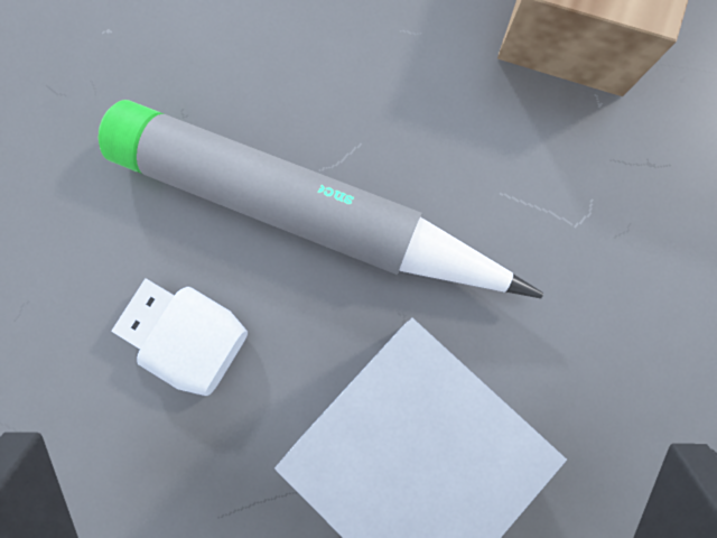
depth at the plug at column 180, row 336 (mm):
117
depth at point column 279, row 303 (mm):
127
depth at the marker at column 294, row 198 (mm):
115
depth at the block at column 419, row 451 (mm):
88
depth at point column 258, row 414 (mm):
123
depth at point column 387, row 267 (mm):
117
